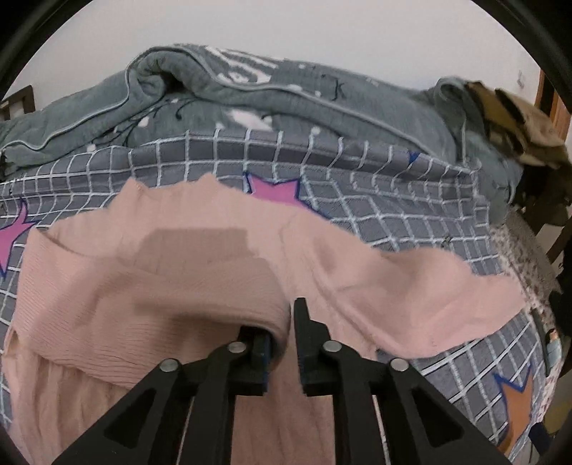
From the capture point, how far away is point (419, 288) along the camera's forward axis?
161mm

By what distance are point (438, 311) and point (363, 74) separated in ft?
2.246

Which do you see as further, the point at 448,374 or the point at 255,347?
the point at 448,374

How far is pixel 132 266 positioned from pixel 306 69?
18.33 inches

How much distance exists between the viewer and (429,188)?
351 mm

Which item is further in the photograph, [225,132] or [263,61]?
[263,61]

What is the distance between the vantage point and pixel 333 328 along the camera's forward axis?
160mm

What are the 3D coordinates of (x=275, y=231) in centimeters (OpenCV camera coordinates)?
(-0.8, -1.7, 22.4)

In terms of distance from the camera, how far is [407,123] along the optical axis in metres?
0.308

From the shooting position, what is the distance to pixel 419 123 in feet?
1.041

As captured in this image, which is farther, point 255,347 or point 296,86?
point 296,86

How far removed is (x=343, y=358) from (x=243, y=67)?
476 mm

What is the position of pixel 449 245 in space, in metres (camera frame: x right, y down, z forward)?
(0.248, -0.004, 0.260)

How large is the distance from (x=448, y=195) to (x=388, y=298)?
34.1 cm

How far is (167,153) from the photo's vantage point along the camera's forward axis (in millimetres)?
254

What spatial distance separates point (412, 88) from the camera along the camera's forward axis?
1.629 ft

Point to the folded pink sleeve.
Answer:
(172, 297)

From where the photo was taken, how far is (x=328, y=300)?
18.0 centimetres
